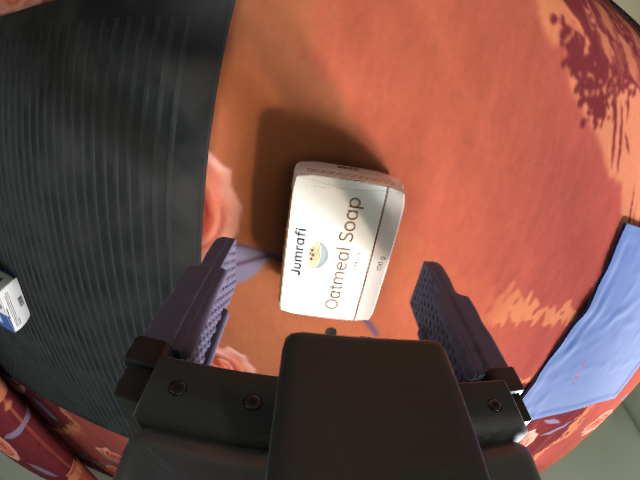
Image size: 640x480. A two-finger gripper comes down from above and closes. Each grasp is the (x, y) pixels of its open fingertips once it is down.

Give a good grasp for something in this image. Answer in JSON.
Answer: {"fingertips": [[269, 228], [396, 246]]}

